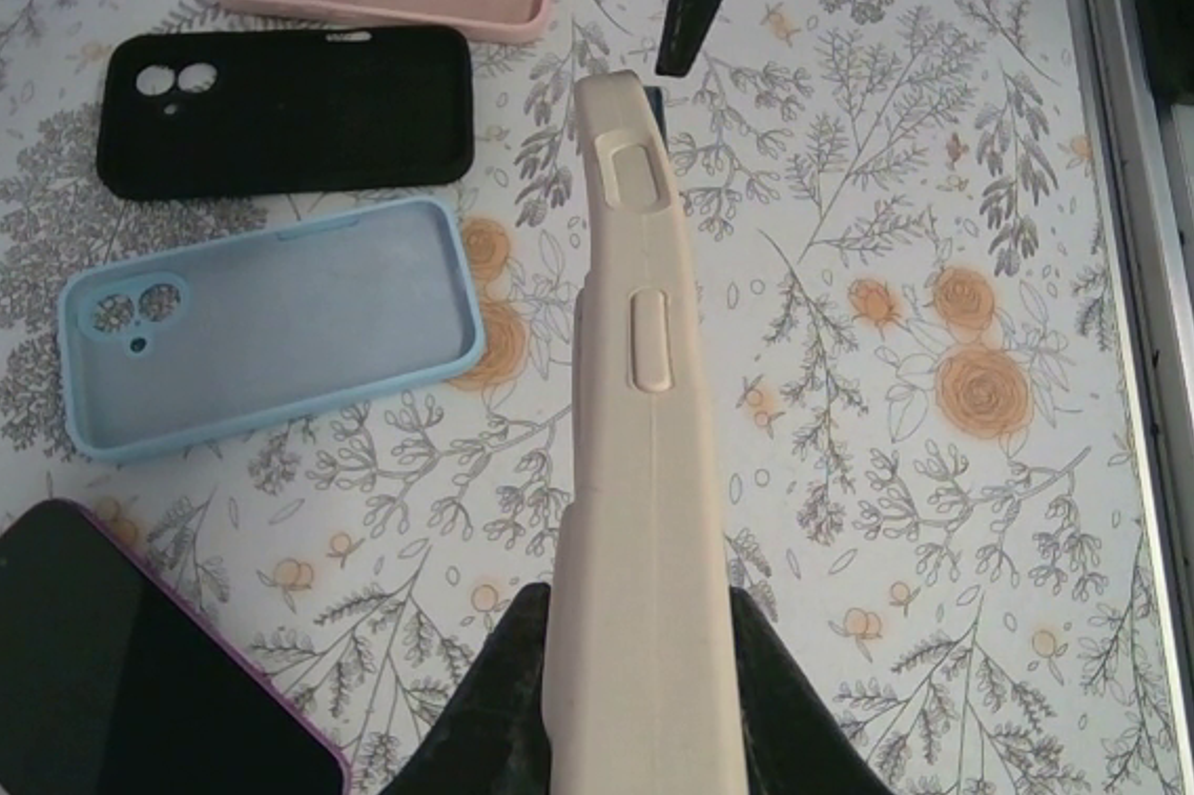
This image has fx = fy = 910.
[INFO] real length of the light blue case (mm): 153
[INFO] closer to viewer the magenta-edged phone at [85, 684] vs the light blue case: magenta-edged phone
